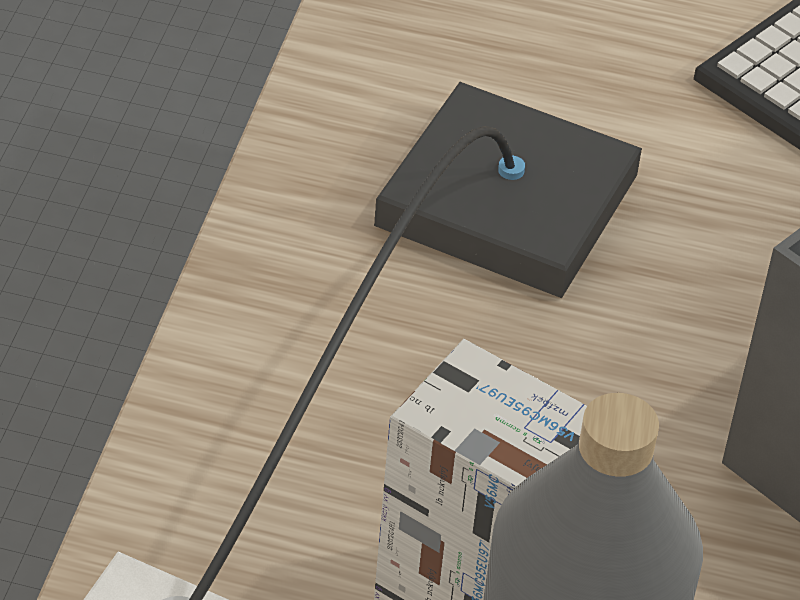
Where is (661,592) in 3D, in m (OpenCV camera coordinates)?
(0.106, 0.119, 1.030)

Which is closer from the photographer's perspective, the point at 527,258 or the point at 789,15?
the point at 527,258

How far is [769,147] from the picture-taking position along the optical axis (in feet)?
5.149

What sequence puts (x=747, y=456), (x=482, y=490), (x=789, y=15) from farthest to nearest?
(x=789, y=15), (x=747, y=456), (x=482, y=490)

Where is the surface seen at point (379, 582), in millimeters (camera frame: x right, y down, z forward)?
(-10, 144, 1291)

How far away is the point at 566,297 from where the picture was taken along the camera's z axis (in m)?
1.472

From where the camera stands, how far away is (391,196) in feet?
4.863

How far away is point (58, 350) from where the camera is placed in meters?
2.365

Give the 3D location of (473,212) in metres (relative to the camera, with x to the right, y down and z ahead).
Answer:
(0.043, -0.051, 1.477)

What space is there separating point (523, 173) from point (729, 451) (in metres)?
0.223

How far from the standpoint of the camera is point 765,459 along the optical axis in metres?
1.363

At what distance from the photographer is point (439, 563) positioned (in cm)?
124.8

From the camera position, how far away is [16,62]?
8.636ft

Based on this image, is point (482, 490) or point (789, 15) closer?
point (482, 490)

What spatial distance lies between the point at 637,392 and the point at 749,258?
0.131 metres

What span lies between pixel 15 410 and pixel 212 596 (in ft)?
3.645

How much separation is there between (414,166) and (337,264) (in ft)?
0.252

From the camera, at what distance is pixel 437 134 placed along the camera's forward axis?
1521 millimetres

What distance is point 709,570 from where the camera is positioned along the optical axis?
4.406 feet

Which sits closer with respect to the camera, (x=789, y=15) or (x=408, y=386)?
(x=408, y=386)

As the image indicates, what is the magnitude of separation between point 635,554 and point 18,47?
1.742 metres

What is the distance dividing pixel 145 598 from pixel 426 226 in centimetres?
34.2

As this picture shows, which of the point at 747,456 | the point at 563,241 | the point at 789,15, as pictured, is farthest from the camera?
the point at 789,15
